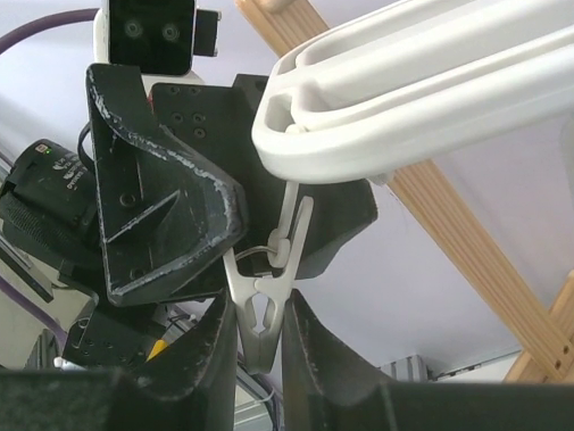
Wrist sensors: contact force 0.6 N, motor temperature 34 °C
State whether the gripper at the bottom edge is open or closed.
Nearly closed, around a clip
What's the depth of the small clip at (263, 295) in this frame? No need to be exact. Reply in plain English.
5 in, roughly.
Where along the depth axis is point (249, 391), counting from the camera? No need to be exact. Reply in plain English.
32 in, roughly.
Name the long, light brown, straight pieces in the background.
Wooden beams
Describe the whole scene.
Dark gripper fingers at the bottom are around a pale clip that hangs from a thick white plastic frame. Black mechanical parts with scuffed edges fill the left side. Light wooden beams and a pale surface are visible in the background.
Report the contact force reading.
The contact force is 0.6 N.
